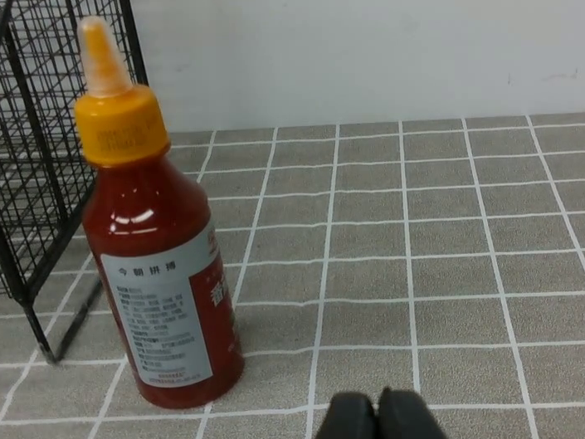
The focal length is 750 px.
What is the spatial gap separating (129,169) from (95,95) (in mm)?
30

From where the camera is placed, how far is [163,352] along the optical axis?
337 millimetres

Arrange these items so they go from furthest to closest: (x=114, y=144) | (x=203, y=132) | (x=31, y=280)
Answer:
(x=203, y=132) > (x=31, y=280) > (x=114, y=144)

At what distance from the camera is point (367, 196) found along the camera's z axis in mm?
504

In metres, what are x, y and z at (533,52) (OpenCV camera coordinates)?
(0.178, -0.123, 0.552)

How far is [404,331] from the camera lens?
1.253 feet

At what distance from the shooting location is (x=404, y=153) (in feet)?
1.80

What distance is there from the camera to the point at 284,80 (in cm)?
58.6

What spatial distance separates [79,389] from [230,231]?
0.484 ft

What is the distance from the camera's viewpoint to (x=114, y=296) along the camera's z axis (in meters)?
0.33

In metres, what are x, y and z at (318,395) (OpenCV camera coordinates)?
(0.012, 0.083, 0.350)

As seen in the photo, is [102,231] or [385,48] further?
[385,48]

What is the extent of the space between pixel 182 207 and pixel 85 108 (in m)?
0.05

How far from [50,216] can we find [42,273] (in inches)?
5.29

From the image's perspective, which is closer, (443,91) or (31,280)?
(31,280)

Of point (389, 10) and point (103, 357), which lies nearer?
point (103, 357)

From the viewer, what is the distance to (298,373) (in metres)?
0.36

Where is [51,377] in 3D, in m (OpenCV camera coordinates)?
(-0.120, 0.079, 0.386)

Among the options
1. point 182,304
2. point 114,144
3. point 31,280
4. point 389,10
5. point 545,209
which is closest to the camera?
point 114,144

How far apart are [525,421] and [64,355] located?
0.767 ft

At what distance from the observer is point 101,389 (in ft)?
1.22

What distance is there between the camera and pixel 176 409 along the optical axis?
35.5cm

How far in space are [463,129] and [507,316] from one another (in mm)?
222
